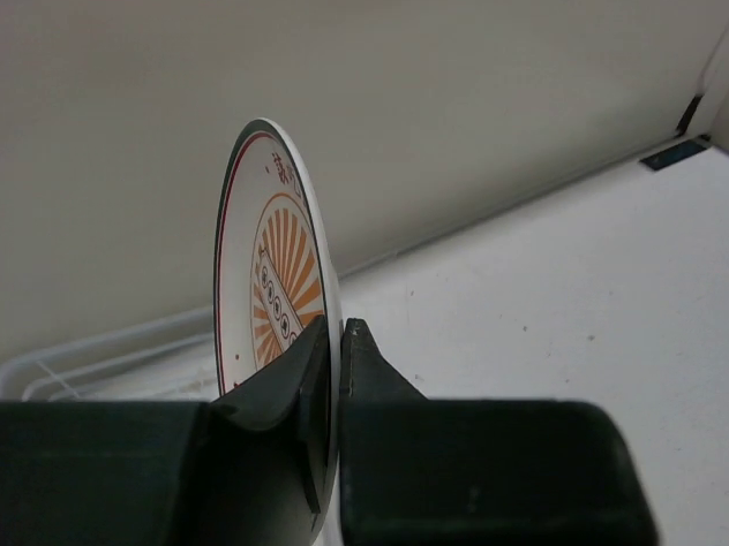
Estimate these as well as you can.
Q: Does point <17, 154> appear closer to the camera than the orange-brown sunburst plate in this picture? Reply YES or NO.
A: NO
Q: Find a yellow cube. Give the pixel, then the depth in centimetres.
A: This image doesn't seem to have a yellow cube in it.
